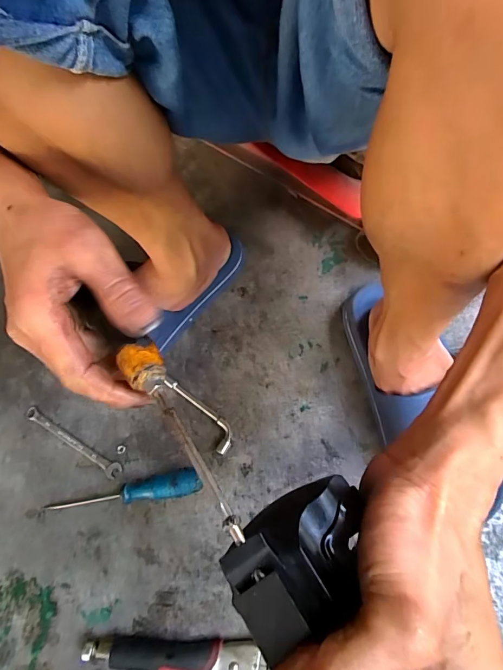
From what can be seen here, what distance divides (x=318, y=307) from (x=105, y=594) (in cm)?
41.9

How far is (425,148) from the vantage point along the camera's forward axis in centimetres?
17.1

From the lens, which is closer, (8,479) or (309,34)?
(309,34)

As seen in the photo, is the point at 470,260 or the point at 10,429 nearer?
the point at 470,260

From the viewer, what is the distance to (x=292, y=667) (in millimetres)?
141

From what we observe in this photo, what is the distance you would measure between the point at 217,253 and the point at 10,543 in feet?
1.397

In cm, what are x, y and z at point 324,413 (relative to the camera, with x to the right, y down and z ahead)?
(8.9, 9.5, 47.5)

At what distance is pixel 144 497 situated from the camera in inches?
17.68

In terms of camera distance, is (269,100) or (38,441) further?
(38,441)

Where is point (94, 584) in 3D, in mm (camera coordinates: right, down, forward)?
(-176, 279, 440)

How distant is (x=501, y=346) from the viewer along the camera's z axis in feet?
0.635

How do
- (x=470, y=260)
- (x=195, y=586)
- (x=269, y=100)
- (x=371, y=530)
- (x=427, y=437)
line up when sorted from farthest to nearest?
(x=195, y=586), (x=269, y=100), (x=470, y=260), (x=427, y=437), (x=371, y=530)

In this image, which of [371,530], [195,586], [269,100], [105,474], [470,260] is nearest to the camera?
[371,530]

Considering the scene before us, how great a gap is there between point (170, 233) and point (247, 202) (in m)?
0.231

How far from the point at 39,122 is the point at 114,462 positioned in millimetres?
382

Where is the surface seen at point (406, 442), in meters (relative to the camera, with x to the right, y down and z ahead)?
(0.078, 0.054, 0.198)

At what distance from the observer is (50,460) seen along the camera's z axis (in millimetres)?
495

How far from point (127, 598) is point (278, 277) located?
42.1 centimetres

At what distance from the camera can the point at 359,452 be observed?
1.500 feet

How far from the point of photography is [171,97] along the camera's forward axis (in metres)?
0.256

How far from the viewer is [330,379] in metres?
0.487

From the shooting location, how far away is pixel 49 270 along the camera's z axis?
8.44 inches

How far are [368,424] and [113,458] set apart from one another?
0.313m
